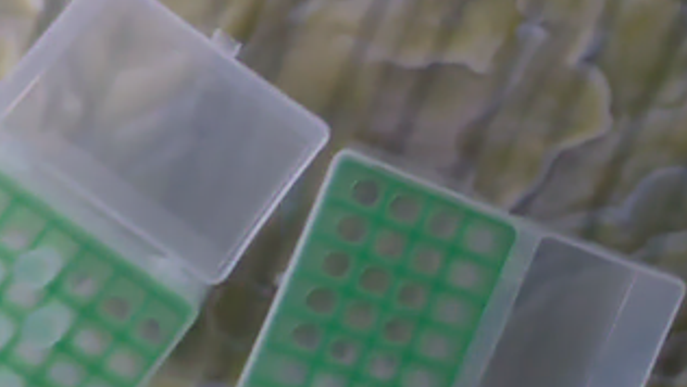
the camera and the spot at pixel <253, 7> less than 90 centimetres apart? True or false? True.
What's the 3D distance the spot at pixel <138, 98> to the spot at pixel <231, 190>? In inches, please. 2.8 inches.
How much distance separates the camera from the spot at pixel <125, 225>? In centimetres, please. 42.5 centimetres.
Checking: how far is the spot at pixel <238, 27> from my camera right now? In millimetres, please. 539 millimetres.
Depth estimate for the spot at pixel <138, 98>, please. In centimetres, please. 54.4 centimetres.
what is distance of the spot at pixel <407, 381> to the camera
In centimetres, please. 42.5 centimetres.
